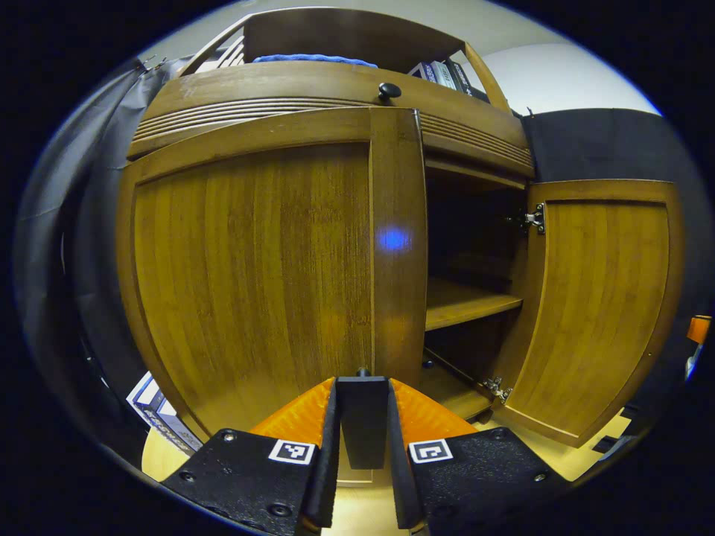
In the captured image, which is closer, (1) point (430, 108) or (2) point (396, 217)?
(2) point (396, 217)

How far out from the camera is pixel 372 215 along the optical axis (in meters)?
0.127

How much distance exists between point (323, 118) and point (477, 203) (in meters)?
0.384

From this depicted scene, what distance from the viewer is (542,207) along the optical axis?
0.261m

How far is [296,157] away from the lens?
0.381 ft

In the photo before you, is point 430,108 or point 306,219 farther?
point 430,108

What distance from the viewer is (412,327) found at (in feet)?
0.468

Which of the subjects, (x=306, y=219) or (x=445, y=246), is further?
(x=445, y=246)

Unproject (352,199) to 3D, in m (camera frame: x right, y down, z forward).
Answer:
(-0.003, -0.044, 0.128)

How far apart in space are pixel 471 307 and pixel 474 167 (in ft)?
0.720

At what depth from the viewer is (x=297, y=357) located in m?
0.139

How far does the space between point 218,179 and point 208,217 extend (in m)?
0.025

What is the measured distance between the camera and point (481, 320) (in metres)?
0.431

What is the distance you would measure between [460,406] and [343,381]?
442mm

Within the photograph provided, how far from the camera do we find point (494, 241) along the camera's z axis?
0.374 m

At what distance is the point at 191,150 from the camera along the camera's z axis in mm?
96

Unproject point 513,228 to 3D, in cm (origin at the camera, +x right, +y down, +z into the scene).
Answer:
(25.6, -7.5, 32.8)

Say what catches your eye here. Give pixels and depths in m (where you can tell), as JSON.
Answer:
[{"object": "bare inner shelf", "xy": [468, 301], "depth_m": 0.347}, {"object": "black knob", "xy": [389, 91]}]
